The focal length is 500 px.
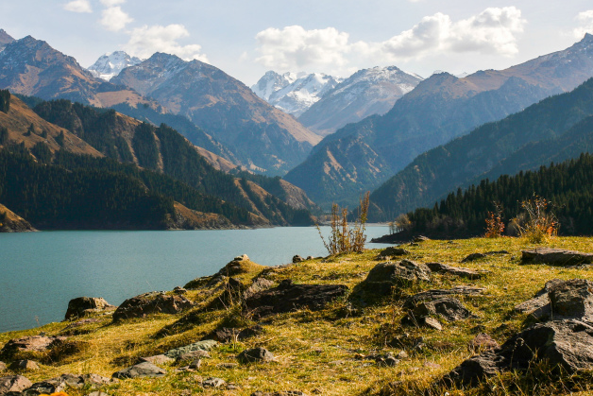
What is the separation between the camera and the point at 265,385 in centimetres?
924

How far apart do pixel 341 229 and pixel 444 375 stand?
1762cm

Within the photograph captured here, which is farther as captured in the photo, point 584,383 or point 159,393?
point 159,393

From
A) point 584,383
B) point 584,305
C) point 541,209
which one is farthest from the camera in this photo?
point 541,209

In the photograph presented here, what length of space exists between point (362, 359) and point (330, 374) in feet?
3.24

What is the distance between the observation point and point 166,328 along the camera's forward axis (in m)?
16.0

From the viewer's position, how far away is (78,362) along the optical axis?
13761mm

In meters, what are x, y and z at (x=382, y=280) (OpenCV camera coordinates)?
(2.49, 2.41, 14.25)

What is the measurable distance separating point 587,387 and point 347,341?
571 cm

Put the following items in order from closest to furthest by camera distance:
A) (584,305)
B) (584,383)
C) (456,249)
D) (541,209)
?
(584,383) < (584,305) < (456,249) < (541,209)

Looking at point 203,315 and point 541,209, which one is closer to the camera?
point 203,315

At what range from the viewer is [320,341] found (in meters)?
11.9

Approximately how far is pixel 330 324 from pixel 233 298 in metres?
5.02

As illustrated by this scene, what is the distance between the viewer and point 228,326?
14.6 m

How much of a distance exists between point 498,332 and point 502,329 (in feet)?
0.50

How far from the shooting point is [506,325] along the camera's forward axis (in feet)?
34.0

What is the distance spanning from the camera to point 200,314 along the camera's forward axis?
1652 centimetres

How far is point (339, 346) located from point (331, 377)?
201 centimetres

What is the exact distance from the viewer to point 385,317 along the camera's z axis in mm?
12595

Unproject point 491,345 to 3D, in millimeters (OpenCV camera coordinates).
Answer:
(3705, 2824, 9364)

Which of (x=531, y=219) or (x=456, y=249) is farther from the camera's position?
(x=531, y=219)

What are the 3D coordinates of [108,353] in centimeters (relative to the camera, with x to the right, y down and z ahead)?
(-554, 462, 1444)

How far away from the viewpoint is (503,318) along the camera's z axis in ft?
35.7
